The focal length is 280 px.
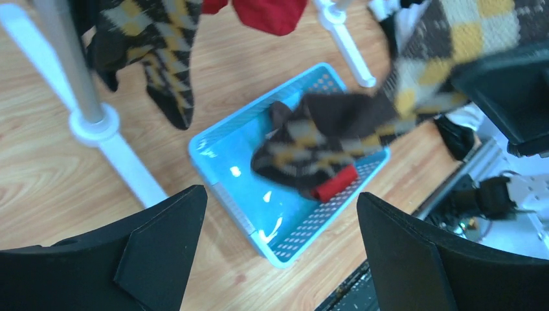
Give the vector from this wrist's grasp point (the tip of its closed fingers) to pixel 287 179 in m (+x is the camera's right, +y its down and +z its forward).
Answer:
(0.006, -0.005, 0.039)

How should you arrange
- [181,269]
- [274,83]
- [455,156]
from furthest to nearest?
[455,156] → [274,83] → [181,269]

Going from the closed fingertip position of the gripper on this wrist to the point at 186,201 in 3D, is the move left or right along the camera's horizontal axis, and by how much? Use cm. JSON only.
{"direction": "left", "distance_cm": 4.0}

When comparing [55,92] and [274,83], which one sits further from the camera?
[274,83]

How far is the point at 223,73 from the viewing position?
496mm

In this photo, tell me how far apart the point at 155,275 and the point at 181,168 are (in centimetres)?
34.9

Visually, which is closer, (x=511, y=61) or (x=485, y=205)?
(x=511, y=61)

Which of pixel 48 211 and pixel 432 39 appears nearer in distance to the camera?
pixel 432 39

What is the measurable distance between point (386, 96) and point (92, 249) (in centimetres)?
10.1

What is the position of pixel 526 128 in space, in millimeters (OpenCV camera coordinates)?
(125, -15, 140)

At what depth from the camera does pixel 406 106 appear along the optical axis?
4.27 inches

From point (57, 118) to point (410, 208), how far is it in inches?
25.68

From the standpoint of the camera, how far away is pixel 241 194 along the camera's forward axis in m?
0.451

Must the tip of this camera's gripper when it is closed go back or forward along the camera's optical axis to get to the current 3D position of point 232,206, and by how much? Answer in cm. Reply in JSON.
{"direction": "forward", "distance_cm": 20.9}

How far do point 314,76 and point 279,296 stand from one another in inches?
14.96

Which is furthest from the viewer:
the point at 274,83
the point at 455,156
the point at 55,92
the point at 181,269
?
the point at 455,156

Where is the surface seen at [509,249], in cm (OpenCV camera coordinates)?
(60.1, 23.6, 72.0)

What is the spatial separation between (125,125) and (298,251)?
30.7 centimetres

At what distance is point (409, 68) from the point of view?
0.098 metres

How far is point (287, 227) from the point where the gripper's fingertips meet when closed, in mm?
335

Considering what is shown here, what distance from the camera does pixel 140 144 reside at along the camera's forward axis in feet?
1.339

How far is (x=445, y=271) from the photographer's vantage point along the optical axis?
67 mm

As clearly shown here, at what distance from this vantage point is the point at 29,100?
14.32 inches

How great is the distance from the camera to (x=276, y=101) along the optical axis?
492 millimetres

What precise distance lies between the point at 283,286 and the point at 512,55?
427 millimetres

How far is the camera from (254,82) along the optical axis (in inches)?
20.47

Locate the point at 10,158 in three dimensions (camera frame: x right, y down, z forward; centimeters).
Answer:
(-33.1, 0.0, 34.0)
